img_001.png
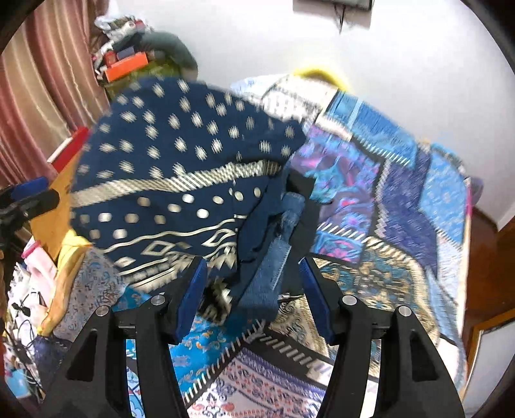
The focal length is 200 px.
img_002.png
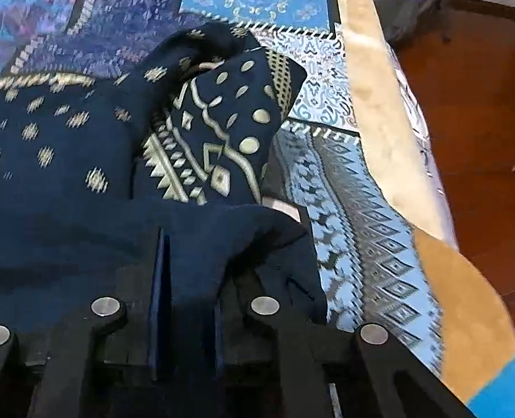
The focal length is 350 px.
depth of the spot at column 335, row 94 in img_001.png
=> 366 millimeters
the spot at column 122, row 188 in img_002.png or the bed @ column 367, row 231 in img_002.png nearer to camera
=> The spot at column 122, row 188 in img_002.png
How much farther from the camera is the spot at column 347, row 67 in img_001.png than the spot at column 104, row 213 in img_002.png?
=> 661 millimeters
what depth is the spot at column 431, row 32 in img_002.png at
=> 1188 millimeters
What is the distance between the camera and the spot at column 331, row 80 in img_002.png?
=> 369 millimeters
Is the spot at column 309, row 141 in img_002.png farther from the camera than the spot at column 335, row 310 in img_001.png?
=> Yes
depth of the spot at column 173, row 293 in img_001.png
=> 78 millimeters
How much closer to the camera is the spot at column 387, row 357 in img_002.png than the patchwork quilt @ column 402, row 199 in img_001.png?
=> 215 millimeters
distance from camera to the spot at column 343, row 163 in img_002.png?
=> 295 millimeters
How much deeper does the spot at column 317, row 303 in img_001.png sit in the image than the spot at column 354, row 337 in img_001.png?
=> 28 millimeters
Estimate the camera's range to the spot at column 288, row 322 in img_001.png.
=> 202 millimeters
